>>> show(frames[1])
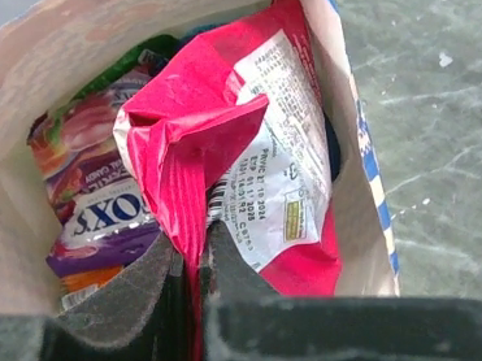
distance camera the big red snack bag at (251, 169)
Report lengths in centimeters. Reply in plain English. Measured from the camera, the big red snack bag at (251, 169) is 16.0 centimeters away.
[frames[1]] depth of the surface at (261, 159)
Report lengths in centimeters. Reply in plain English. The z-distance from the camera to the surface at (261, 159) is 16.2 centimeters.
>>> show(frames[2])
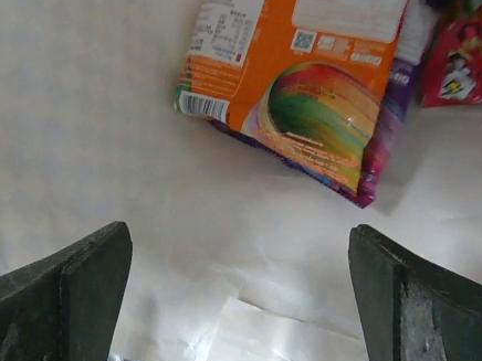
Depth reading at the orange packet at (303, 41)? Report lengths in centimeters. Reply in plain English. In this image, the depth of the orange packet at (303, 41) is roughly 23.1 centimeters.
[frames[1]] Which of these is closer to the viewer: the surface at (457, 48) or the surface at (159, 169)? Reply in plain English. Between the surface at (159, 169) and the surface at (457, 48), the nearer to the camera turns out to be the surface at (159, 169).
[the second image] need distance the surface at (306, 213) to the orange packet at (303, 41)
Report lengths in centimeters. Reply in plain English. The distance separating the surface at (306, 213) and the orange packet at (303, 41) is roughly 9.5 centimeters.
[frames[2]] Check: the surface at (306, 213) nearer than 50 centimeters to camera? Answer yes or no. yes
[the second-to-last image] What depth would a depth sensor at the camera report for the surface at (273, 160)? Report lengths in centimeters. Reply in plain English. Along the camera's viewing axis, the surface at (273, 160) is 16.5 centimeters out.
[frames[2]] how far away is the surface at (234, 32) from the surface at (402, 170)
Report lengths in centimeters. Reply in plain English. The distance separating the surface at (402, 170) and the surface at (234, 32) is roughly 13.2 centimeters.
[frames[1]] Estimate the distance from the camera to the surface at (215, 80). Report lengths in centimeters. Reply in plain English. Seen from the camera, the surface at (215, 80) lies at a depth of 15.5 centimeters.
